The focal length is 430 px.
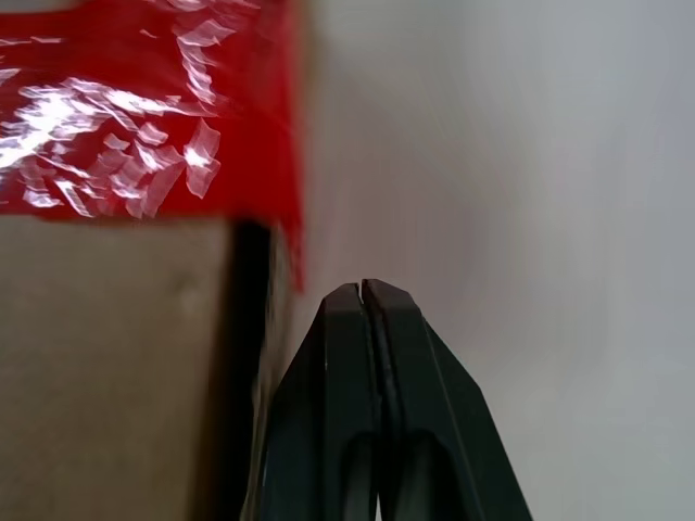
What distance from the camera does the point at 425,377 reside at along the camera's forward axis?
63 mm

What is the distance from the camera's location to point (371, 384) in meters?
0.063

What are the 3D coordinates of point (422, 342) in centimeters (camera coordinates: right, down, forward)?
(1.3, 1.3, 6.9)

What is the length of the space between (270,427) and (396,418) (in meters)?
0.018

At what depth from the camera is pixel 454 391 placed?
63 mm

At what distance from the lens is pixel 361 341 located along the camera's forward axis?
0.222 ft

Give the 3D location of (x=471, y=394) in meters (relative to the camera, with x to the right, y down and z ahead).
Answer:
(0.020, 0.020, 0.064)

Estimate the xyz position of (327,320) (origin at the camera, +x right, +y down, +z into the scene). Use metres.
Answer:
(-0.002, 0.010, 0.071)

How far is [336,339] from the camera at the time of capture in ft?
0.222

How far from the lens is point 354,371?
0.207ft

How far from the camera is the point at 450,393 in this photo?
0.206ft

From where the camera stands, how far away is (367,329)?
0.234 feet

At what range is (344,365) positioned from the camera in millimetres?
64
